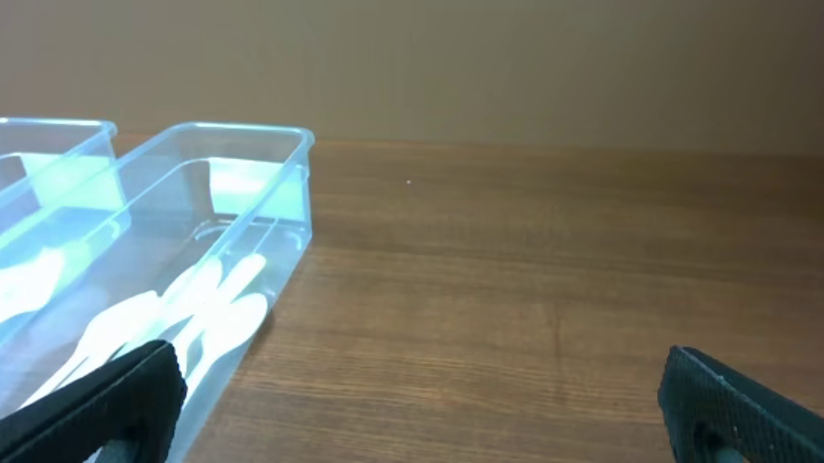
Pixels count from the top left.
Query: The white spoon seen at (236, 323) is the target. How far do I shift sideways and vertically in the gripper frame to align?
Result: The gripper should go 13 centimetres to the left and 16 centimetres down.
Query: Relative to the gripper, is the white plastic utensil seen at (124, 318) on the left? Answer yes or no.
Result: yes
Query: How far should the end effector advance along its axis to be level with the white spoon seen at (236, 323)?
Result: Something like 21 centimetres.
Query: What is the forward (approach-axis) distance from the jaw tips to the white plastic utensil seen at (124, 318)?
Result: 20 centimetres ahead.
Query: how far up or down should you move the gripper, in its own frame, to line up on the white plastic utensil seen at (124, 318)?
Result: You'd move 16 centimetres down.
